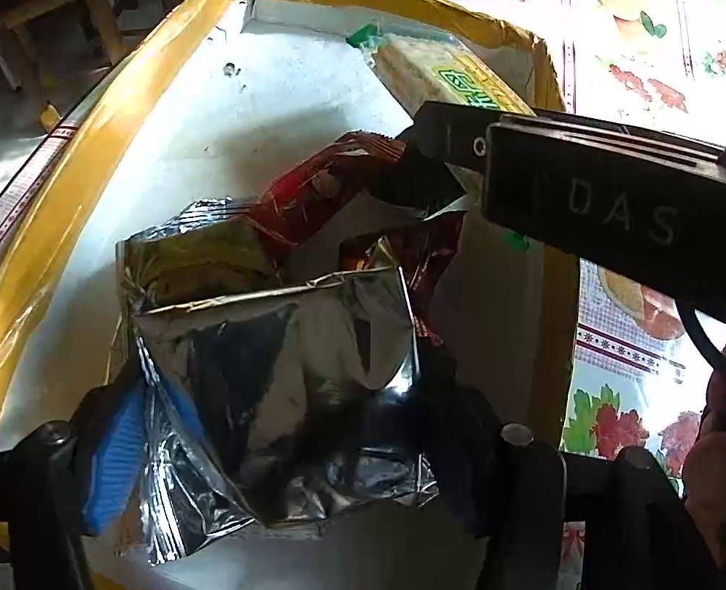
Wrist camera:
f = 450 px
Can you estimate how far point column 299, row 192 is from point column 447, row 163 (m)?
Close to 0.056 meters.

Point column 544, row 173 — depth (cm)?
6.8 centimeters.

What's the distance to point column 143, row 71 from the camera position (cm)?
Looks like 15.8 centimeters.

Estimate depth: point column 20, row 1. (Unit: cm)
Roughly 77.6 centimeters from the viewpoint.

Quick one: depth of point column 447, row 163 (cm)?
Its depth is about 14.6 centimeters.

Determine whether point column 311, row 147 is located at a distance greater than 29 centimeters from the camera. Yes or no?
no

